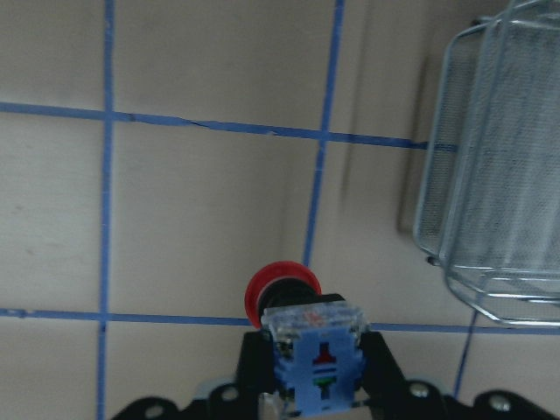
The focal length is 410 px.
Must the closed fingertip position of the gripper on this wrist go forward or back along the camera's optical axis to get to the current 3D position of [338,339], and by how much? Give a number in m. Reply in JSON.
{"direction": "back", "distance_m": 0.021}

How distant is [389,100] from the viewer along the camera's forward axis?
1.530 ft

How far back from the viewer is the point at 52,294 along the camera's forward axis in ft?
1.577

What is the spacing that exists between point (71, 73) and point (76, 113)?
4.1 cm

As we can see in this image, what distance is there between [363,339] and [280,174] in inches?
13.32

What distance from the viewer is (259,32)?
435 mm

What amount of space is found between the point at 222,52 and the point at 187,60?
3.8 cm

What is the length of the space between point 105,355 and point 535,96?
0.600 metres

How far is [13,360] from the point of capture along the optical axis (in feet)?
1.626

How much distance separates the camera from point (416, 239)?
1.617ft

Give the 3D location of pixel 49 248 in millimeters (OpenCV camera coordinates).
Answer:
(-267, 44, 467)

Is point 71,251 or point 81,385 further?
point 81,385

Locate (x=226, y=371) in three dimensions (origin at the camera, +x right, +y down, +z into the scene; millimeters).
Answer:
(-72, 210, 528)

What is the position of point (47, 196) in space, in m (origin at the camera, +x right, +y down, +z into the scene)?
(-0.261, -0.015, 0.454)

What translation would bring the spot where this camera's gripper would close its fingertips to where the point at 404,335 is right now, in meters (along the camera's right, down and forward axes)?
(0.152, 0.110, 0.382)

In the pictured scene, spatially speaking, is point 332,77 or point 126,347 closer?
point 332,77

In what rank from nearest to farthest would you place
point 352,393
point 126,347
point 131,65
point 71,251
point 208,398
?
point 208,398
point 352,393
point 131,65
point 71,251
point 126,347

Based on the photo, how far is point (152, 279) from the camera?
1.604 ft

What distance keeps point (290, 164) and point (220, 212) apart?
0.324 feet

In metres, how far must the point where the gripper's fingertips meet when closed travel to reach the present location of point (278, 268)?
0.066

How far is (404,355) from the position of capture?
550mm

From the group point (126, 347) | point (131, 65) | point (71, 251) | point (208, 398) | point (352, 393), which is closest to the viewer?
point (208, 398)

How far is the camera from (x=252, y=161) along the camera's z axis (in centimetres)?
46.7

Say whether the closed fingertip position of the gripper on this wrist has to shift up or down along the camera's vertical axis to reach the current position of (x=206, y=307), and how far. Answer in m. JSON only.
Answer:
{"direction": "down", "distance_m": 0.063}

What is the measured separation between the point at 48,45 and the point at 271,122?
24.3cm

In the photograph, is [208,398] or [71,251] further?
[71,251]

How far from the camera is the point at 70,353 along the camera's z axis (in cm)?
50.1
